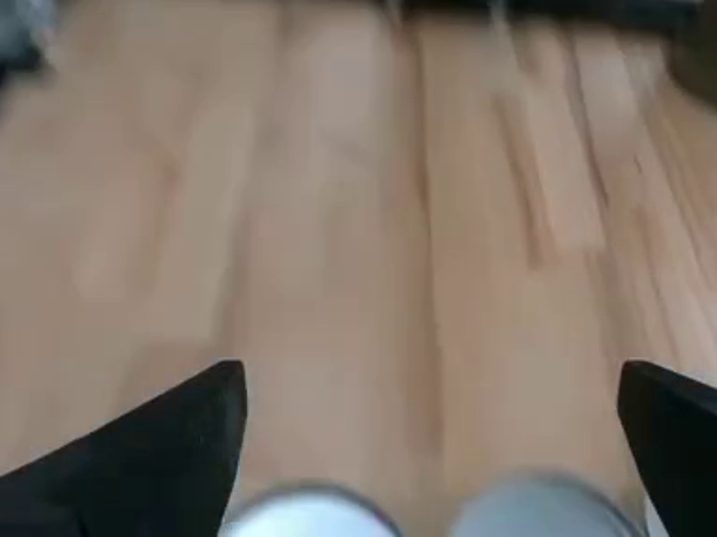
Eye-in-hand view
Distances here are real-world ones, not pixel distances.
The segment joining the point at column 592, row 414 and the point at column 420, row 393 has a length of 4.3 inches.
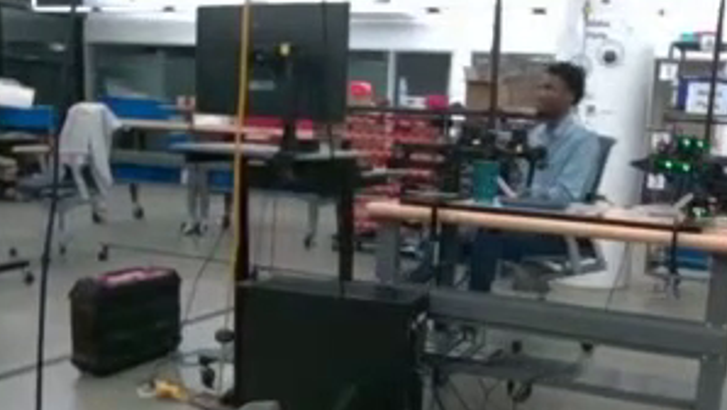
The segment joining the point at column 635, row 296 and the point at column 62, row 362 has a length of 100.8 inches.
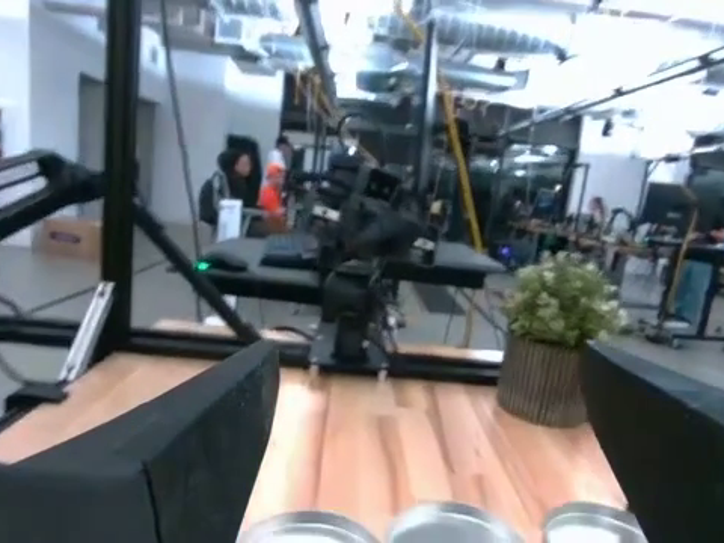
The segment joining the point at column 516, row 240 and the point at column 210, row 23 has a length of 146.2 inches.
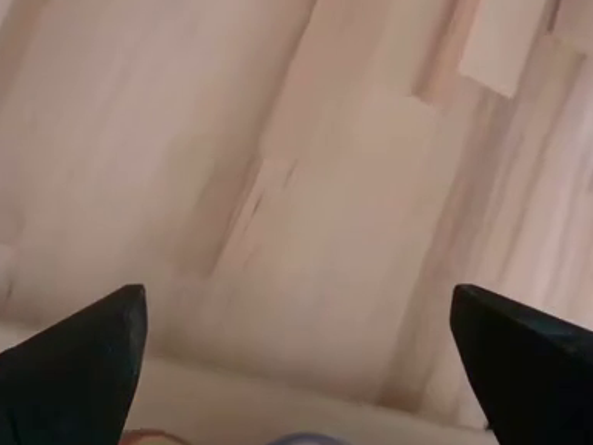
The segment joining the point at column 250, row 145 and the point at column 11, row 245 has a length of 5.1 inches.
